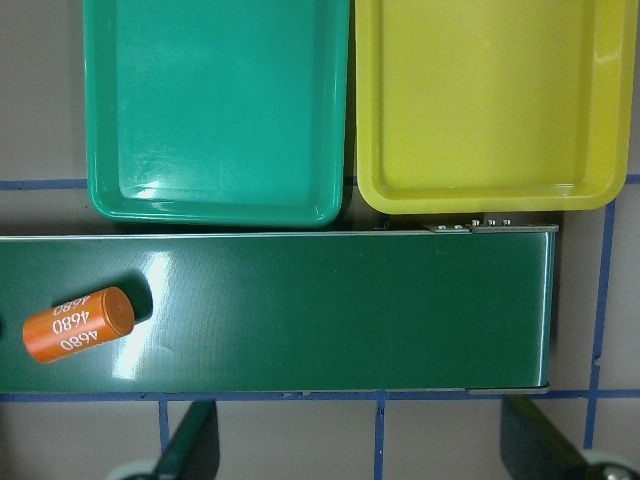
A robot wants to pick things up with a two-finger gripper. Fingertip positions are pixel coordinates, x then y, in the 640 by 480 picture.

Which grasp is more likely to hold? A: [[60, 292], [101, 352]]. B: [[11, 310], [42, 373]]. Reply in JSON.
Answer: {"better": "A", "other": "slips"}

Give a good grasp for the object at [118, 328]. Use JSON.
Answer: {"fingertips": [[66, 290], [96, 354]]}

